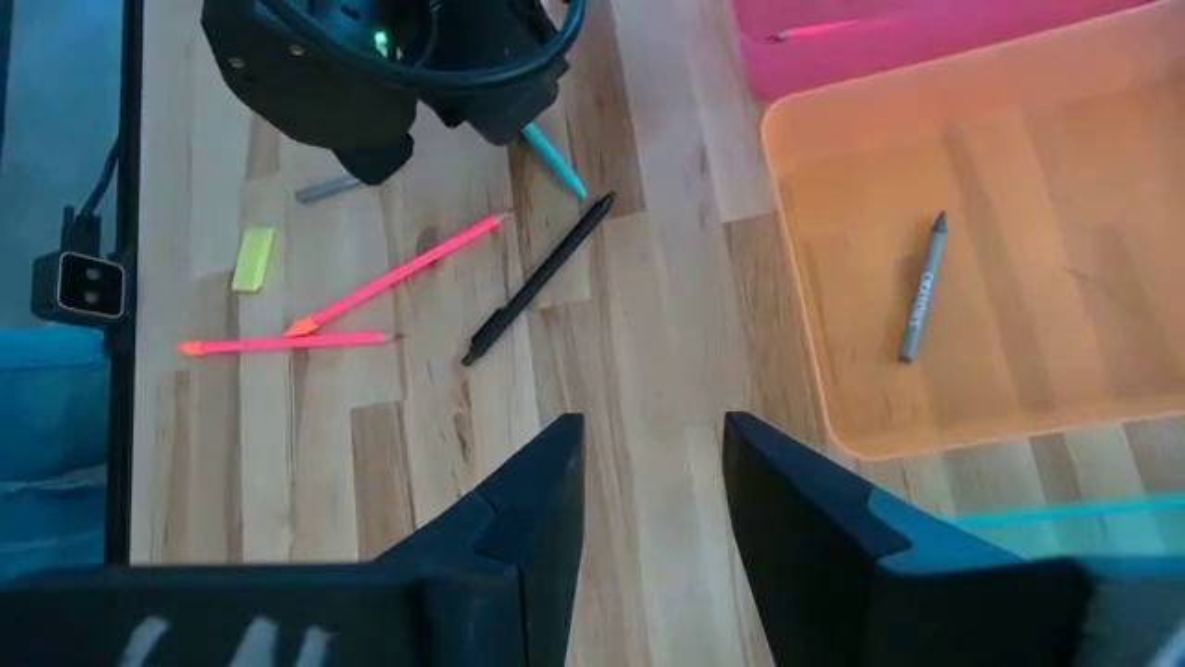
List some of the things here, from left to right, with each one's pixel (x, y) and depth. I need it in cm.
- black camera: [73, 288]; 41.9 cm
- pink pencil: [195, 349]; 43.8 cm
- yellow-green eraser: [256, 243]; 44.7 cm
- gray crayon: [311, 193]; 44.3 cm
- pink pencil: [378, 286]; 41.5 cm
- black pen: [497, 325]; 38.9 cm
- blue pen: [532, 134]; 40.4 cm
- gray marker: [937, 241]; 33.8 cm
- orange plastic bin: [1056, 158]; 33.6 cm

